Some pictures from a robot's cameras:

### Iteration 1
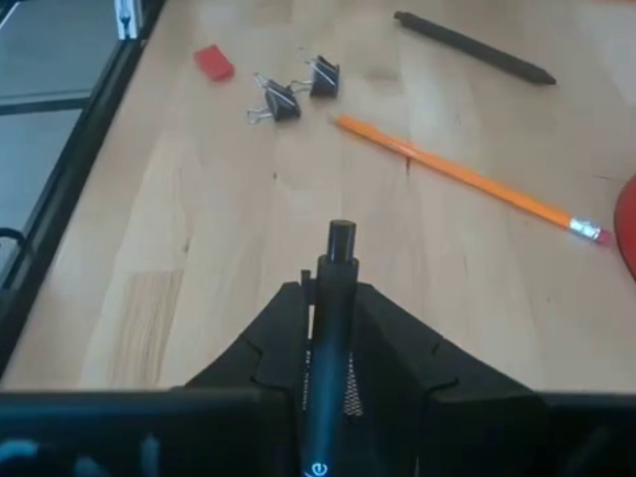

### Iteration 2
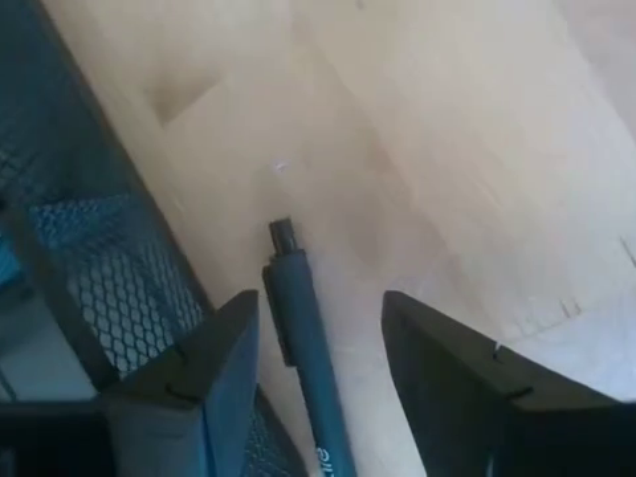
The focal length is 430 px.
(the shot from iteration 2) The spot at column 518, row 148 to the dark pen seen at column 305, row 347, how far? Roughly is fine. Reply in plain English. Approximately 7 centimetres.
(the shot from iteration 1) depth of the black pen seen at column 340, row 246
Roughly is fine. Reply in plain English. The depth is 11 centimetres.
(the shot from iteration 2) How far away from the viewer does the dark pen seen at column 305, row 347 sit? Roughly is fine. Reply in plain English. Estimated at 12 centimetres.
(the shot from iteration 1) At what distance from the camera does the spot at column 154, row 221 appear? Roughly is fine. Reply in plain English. 28 centimetres or so.
